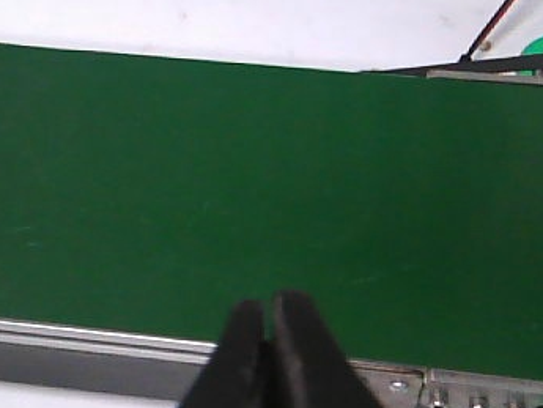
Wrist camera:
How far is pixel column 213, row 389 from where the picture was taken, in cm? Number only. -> 8.7
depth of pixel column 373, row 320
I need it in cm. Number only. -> 31.1
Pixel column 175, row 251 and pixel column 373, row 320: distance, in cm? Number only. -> 8.7
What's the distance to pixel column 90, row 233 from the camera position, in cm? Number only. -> 33.3
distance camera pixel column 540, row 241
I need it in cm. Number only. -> 32.9
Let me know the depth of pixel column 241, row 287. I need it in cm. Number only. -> 32.0
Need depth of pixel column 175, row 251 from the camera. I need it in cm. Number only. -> 32.9
